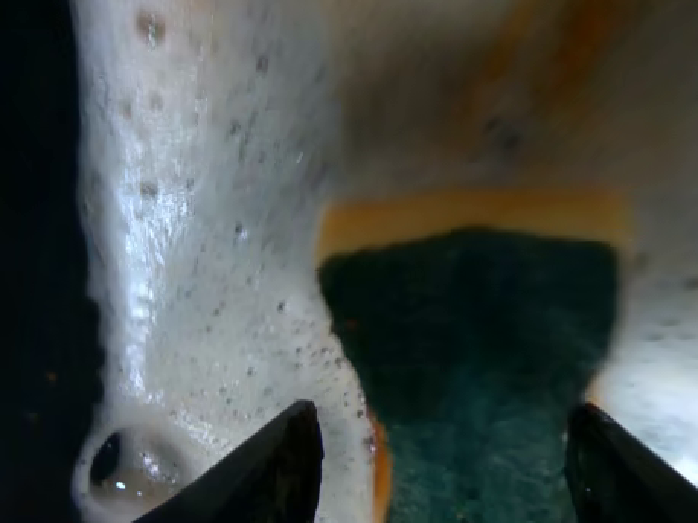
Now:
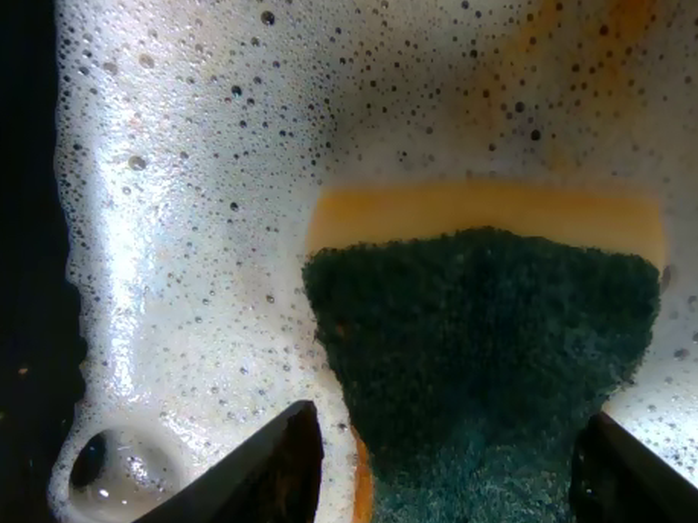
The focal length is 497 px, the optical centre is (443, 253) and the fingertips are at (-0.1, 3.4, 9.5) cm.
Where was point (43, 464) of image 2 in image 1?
[67, 459]
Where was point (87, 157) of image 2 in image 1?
[104, 189]
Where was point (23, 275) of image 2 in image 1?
[48, 292]
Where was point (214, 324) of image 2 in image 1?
[223, 332]
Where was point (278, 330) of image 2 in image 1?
[289, 334]
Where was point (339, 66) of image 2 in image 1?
[324, 102]
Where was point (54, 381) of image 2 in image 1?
[75, 385]
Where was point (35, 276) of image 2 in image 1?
[58, 292]
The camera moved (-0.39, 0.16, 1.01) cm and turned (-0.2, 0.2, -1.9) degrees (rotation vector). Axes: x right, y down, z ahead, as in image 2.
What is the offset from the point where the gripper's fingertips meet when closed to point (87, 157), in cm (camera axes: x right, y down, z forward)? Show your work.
Same point in image 1: (104, 189)
Lens distortion: small
Without the rotation = (104, 189) rotated by (0.2, -0.2, 1.9) degrees = (104, 176)
Disparity in y = 176 - 157 = 19 px
Pixels from centre = 176 - 253 = -77 px
Depth = (focal length * move down - pixels from centre * move ahead) / disparity = (497 * 0.16 - (-77) * 1.01) / 19 = (79.52 - (-77.77)) / 19 = 157.29 / 19 = 8.3 cm
Right of the camera = (x - centre x) * depth / focal length = (87 - 443) * 8.3 / 497 = -5.9 cm
Down from the camera = (y - centre y) * depth / focal length = (157 - 253) * 8.3 / 497 = -1.6 cm
From the fingertips = (right, down, depth) - fingertips = (-5.9, -1.6, 8.3) - (-0.1, 3.4, 9.5) = (-5.8, -5.0, -1.2) cm
If I closed now, would that point be between the fingertips? no
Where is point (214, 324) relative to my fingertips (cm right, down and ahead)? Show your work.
Same point in image 1: (223, 332)
Lens distortion: small
Without the rotation = (223, 332) rotated by (0.2, -0.2, 1.9) degrees = (219, 323)
Disparity in x = 219 - 214 = 5 px, too small to triangulate
Estimated depth ≈ 10.0 cm
Right of the camera = (x - centre x) * depth / focal length = (214 - 443) * 10.0 / 497 = -4.6 cm
Down from the camera = (y - centre y) * depth / focal length = (324 - 253) * 10.0 / 497 = 1.4 cm
From the fingertips = (right, down, depth) - fingertips = (-4.6, 1.4, 10.0) - (-0.1, 3.4, 9.5) = (-4.5, -2.0, 0.5) cm
If I closed now, would that point be between the fingertips? maybe
